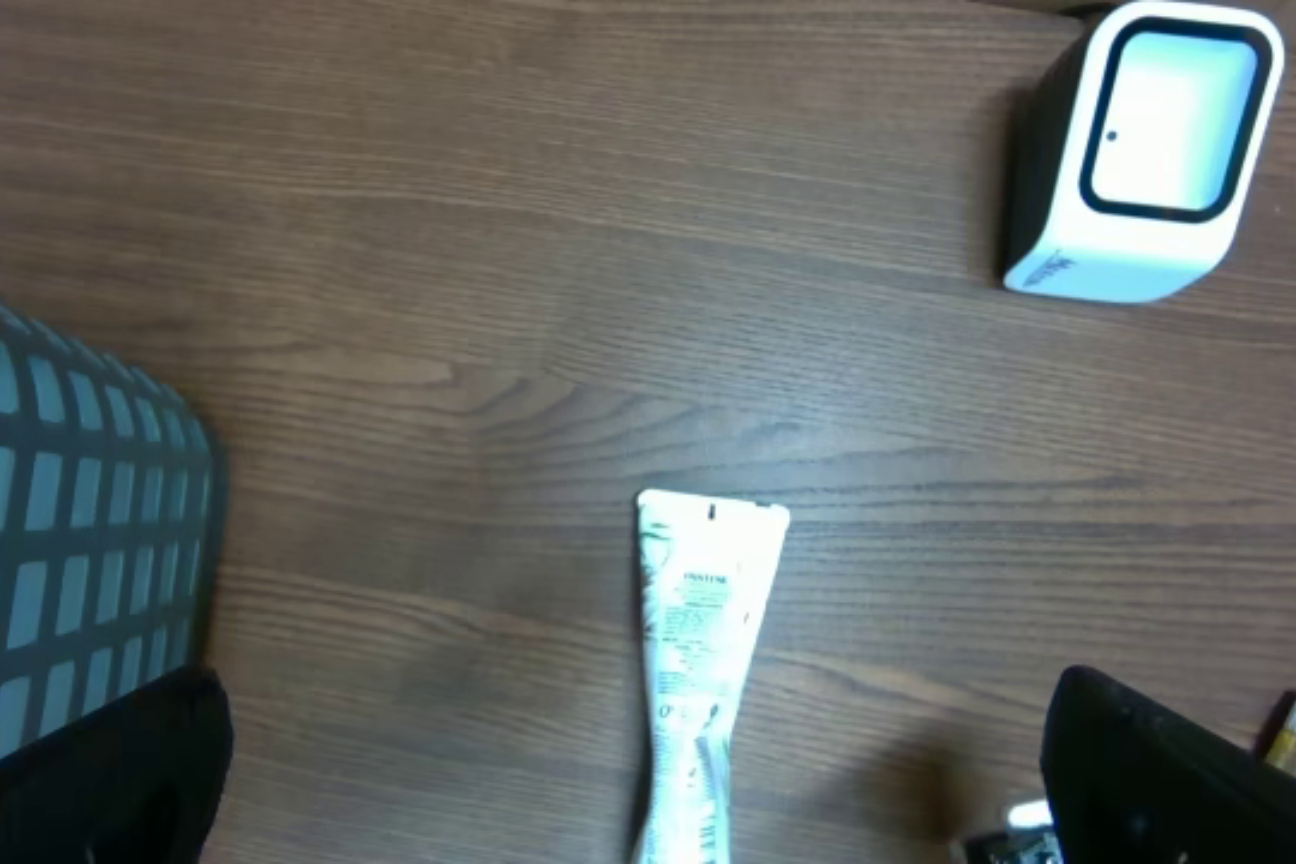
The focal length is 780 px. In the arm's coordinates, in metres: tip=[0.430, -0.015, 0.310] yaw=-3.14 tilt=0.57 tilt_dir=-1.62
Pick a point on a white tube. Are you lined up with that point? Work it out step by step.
White tube: at (709, 538)
Where the gripper would land: (601, 566)
Offset right in the image ~ 0.053 m
Offset up in the image ~ 0.015 m
Image right, in the arm's axes = (cos(yaw), sin(yaw)) = (cos(-3.14), sin(-3.14)) = (-1.000, -0.002)
Image up, in the arm's axes = (-sin(yaw), cos(yaw)) = (0.002, -1.000)
Move = offset right * image right + offset up * image up = 0.053 * (-1.000, -0.002) + 0.015 * (0.002, -1.000) = (-0.053, -0.015) m
Target = tip + move = (0.430, -0.015) + (-0.053, -0.015) = (0.377, -0.030) m
Length of the move = sqrt((-0.053)**2 + (-0.015)**2) = 0.055 m
Lined up (within 0.02 m)? 0.055 >= 0.02, so no
